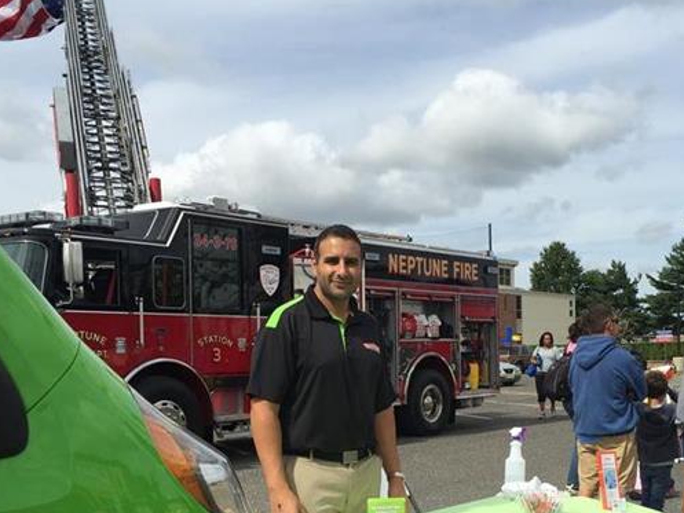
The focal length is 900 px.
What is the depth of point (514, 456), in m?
4.094
